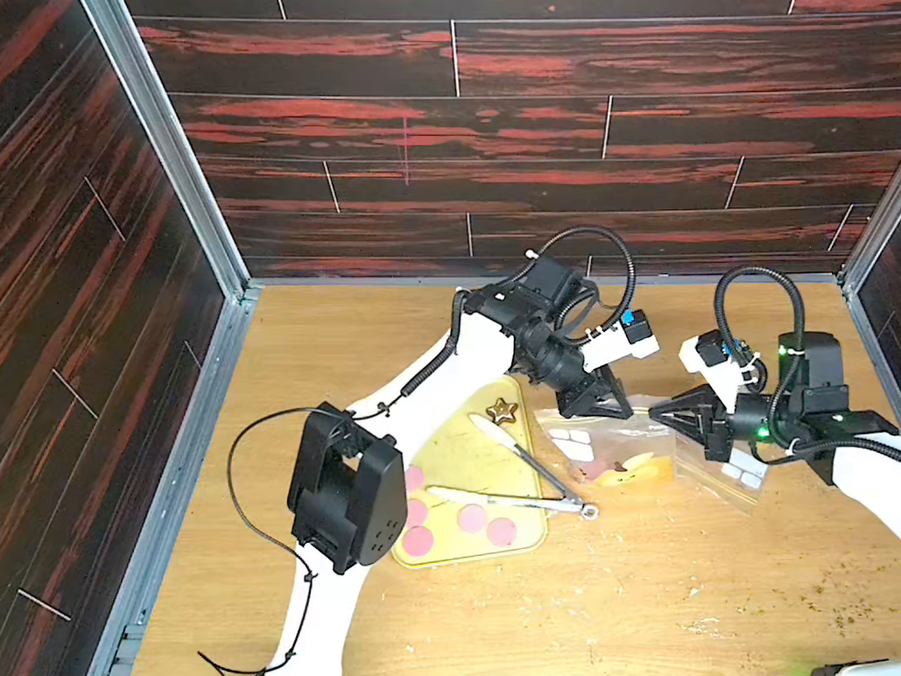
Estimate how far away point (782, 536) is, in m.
0.911
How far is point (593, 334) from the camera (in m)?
0.754
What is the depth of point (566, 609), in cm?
84.8
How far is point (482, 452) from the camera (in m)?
0.990
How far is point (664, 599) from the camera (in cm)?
85.7
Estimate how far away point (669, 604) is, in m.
0.854
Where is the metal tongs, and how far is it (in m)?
(563, 501), 0.911 m
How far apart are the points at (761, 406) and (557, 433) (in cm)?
25.9
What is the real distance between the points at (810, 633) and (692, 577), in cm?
15.9
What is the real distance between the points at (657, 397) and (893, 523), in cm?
29.8
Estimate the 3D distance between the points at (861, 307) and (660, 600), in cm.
73.6
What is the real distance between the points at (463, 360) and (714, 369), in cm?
29.7
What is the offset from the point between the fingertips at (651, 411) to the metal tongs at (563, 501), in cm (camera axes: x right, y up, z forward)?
-10.4, -13.7, 9.4
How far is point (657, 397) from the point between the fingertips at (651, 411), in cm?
3.0
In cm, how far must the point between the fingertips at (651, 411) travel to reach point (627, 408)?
3.5
